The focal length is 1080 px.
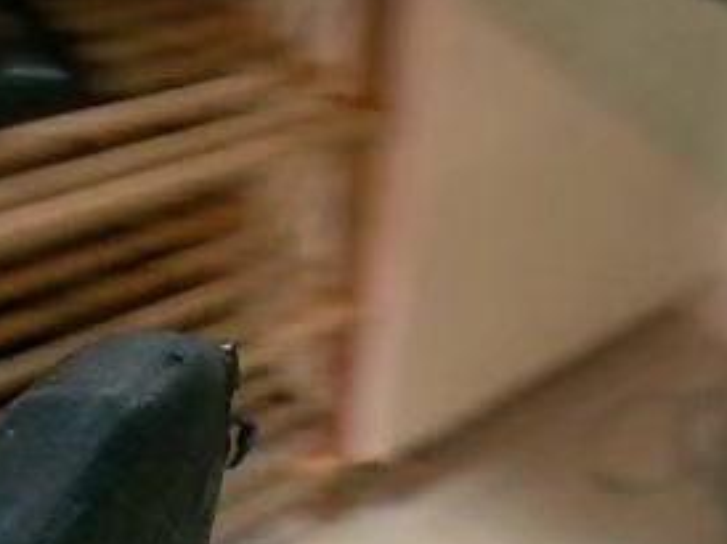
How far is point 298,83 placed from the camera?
828 millimetres

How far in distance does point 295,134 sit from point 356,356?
0.214 meters

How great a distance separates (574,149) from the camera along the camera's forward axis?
35.91 inches

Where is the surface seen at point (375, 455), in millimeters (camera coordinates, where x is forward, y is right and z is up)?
(997, 11, -169)

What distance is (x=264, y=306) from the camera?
92.8 centimetres

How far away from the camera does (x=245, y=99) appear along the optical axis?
81.4 centimetres

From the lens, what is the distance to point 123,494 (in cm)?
7.6

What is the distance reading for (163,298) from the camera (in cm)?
88.6

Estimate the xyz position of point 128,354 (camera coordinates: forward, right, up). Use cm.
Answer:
(8.9, -1.9, -0.7)

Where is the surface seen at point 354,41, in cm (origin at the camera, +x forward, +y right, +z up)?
(79.0, -0.6, 16.9)

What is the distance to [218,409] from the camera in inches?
3.86

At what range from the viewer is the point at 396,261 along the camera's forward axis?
0.858 metres

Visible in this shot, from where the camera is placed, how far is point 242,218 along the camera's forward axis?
2.854ft
